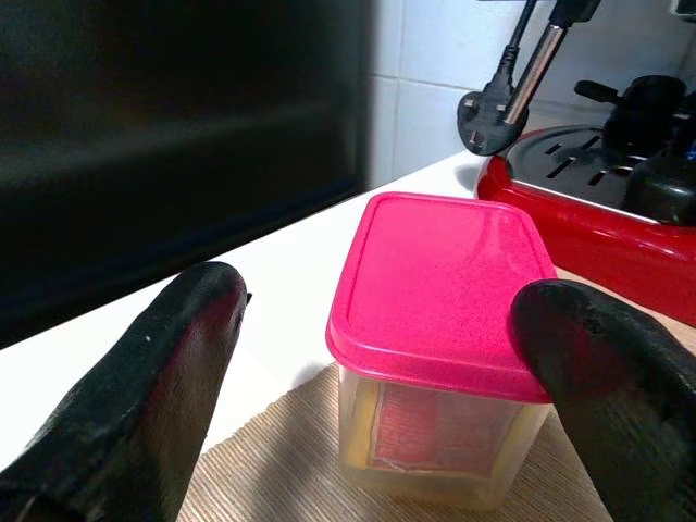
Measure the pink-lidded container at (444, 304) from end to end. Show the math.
True size ~ 10.7 cm
Edge pixels: (425, 499), (455, 198)
Size in the image = sqrt((455 - 425)**2 + (499 - 198)**2) = 302 px
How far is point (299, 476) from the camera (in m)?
0.14
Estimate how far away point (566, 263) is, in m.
0.24
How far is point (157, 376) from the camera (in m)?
0.06
